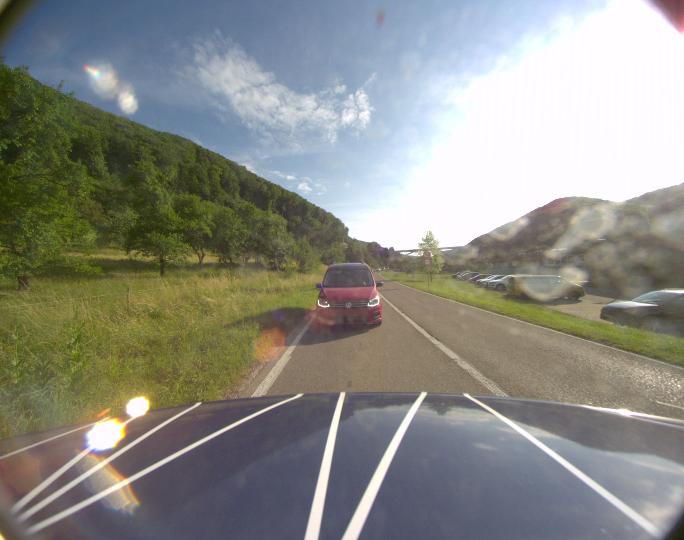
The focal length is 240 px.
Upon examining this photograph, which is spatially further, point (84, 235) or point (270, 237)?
point (270, 237)

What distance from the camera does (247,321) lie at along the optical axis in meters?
7.92

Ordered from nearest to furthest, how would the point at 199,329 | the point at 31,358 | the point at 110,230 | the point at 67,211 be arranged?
1. the point at 31,358
2. the point at 199,329
3. the point at 67,211
4. the point at 110,230

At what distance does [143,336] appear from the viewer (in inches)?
216

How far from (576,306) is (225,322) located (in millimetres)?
21239

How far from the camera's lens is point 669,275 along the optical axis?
1897 cm

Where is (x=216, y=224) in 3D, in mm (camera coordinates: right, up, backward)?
(-13981, 5329, -26440)

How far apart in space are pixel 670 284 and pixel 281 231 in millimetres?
33349

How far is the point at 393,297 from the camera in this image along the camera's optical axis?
1387cm

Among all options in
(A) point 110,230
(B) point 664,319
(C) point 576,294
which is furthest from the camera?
(A) point 110,230

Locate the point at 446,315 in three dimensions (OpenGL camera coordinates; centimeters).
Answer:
(361, -151, -844)

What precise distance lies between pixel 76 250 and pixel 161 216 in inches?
214

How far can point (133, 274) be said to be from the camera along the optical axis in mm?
18977

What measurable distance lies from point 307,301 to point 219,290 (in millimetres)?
4973

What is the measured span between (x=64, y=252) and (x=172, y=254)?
671 cm

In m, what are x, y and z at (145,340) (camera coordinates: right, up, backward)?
(-4.40, -1.51, -5.35)

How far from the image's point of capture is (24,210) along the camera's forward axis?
27.7 feet

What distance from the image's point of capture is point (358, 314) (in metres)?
5.98

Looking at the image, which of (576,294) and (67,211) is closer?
(67,211)

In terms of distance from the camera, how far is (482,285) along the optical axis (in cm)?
3104

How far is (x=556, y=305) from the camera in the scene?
668 inches

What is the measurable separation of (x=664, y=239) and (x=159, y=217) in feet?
139

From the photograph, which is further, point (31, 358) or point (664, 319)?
point (664, 319)
